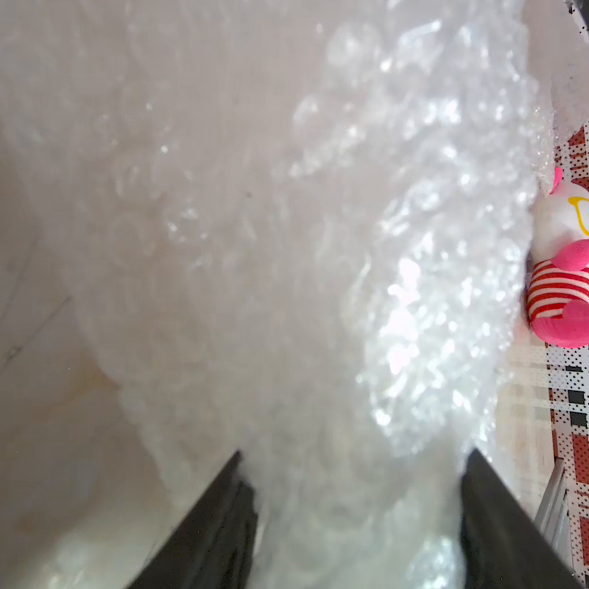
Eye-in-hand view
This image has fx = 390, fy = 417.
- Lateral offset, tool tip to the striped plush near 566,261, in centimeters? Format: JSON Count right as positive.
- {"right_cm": 24.2}
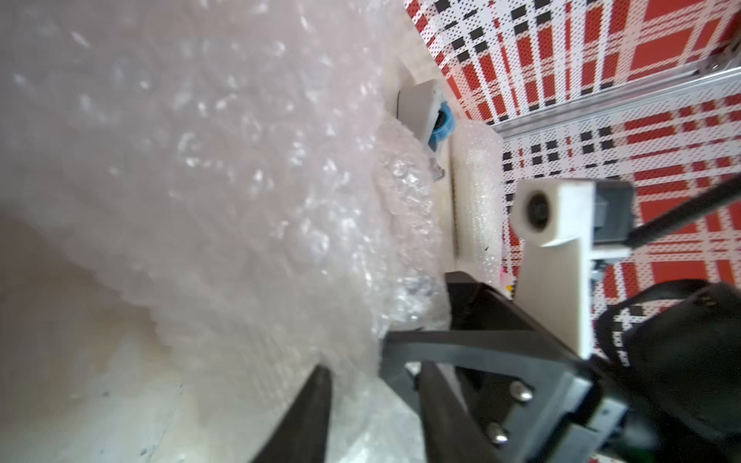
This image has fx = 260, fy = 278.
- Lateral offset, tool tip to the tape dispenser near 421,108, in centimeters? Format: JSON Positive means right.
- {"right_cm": 5.8}
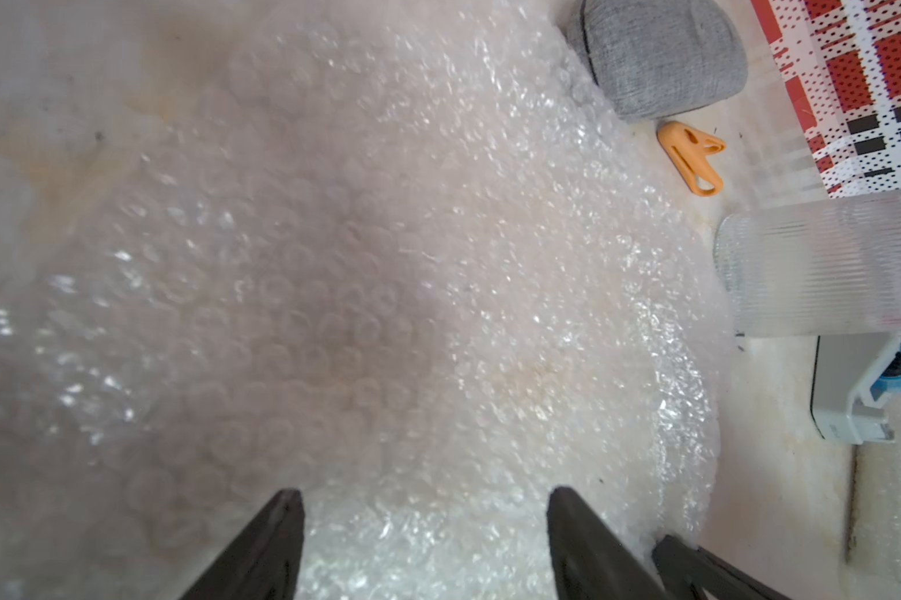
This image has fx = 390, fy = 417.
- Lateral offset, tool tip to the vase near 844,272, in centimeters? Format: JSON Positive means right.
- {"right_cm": 25.7}
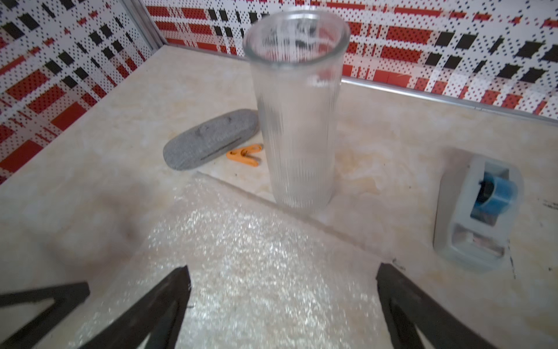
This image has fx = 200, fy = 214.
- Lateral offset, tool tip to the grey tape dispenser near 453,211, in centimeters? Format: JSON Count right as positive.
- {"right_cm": 19.7}
